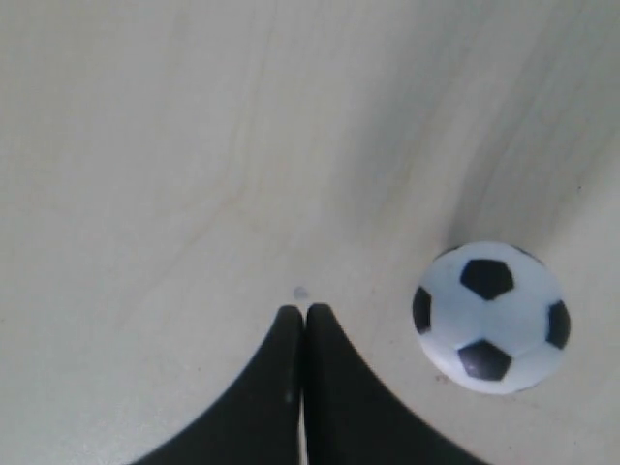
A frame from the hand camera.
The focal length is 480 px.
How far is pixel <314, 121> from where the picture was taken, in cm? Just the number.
11.8
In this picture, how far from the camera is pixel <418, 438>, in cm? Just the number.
6.5
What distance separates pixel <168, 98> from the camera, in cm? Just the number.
11.8
